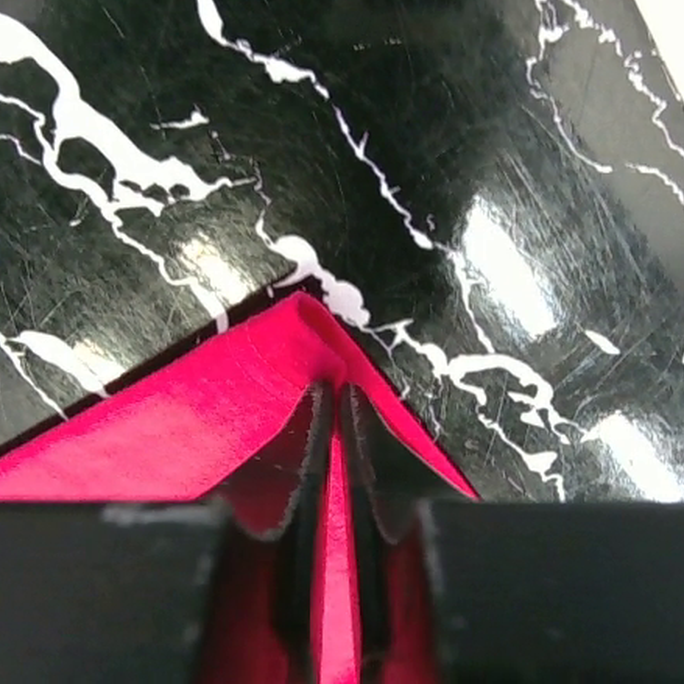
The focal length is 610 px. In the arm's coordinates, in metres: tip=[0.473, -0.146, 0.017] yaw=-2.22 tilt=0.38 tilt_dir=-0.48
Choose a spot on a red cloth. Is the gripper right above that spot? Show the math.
Red cloth: pixel (176, 430)
Where the gripper would land: (333, 396)
Error right in the image ≈ -0.042 m
Error up in the image ≈ -0.016 m
Image right, in the arm's axes = (cos(yaw), sin(yaw)) = (cos(-2.22), sin(-2.22)) = (-0.605, -0.797)
Image up, in the arm's axes = (-sin(yaw), cos(yaw)) = (0.797, -0.605)
Move = error right · image right + error up · image up = -0.042 · (-0.605, -0.797) + (-0.016) · (0.797, -0.605) = (0.013, 0.043) m
Goal = tip + move = (0.473, -0.146) + (0.013, 0.043) = (0.486, -0.103) m
Distance to move = √(0.013² + 0.043²) = 0.045 m
Lined up (within 0.02 m)? 0.045 ≥ 0.02, so no
